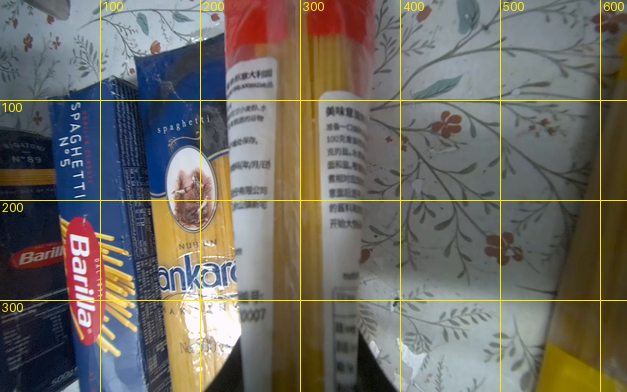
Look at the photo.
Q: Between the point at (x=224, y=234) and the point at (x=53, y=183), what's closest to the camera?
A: The point at (x=224, y=234)
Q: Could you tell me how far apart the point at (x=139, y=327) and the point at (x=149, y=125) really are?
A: Roughly 134 millimetres
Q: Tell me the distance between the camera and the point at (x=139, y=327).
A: Roughly 154 millimetres
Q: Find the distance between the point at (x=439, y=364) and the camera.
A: Roughly 136 millimetres
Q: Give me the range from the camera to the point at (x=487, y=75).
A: Roughly 131 millimetres
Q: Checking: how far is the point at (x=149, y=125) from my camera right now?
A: Roughly 160 millimetres
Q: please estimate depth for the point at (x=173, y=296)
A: Roughly 156 millimetres
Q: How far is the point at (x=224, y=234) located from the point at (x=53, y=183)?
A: Roughly 165 millimetres
